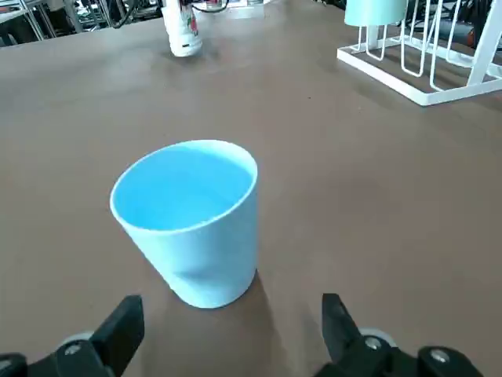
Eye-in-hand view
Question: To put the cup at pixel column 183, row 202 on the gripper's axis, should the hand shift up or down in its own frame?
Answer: Shift up.

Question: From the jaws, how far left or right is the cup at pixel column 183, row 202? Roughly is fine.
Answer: Around 0.04 meters left.

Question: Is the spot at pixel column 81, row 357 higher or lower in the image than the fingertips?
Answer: The spot at pixel column 81, row 357 is lower in the image.

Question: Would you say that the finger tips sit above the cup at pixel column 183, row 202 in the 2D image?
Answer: No.

